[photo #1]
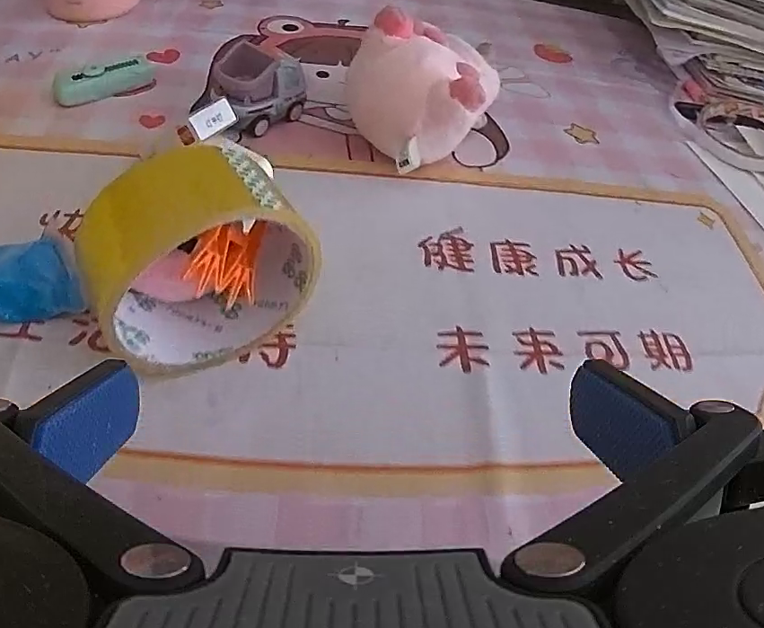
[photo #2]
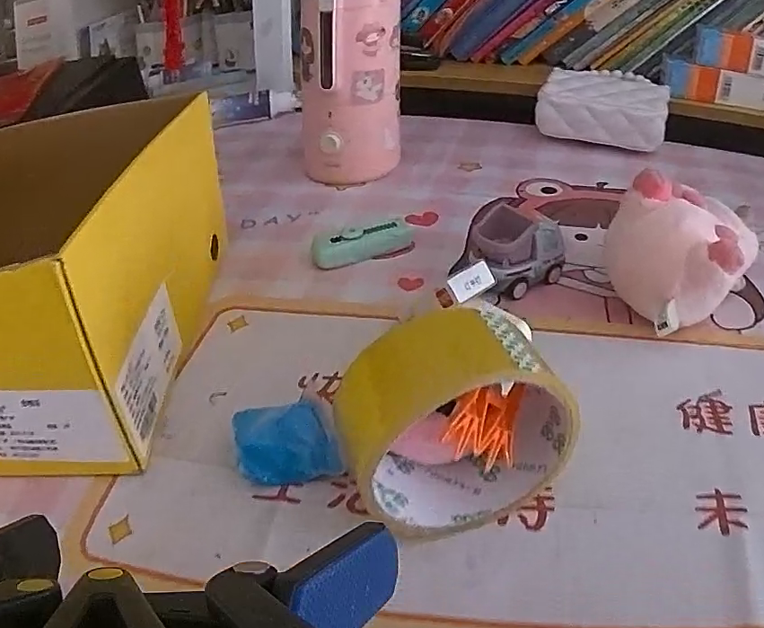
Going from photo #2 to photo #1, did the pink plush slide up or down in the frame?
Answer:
up
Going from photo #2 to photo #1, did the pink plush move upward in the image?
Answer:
yes
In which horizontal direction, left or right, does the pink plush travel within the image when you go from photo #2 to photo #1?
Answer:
left
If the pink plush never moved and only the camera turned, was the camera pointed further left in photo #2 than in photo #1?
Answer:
yes
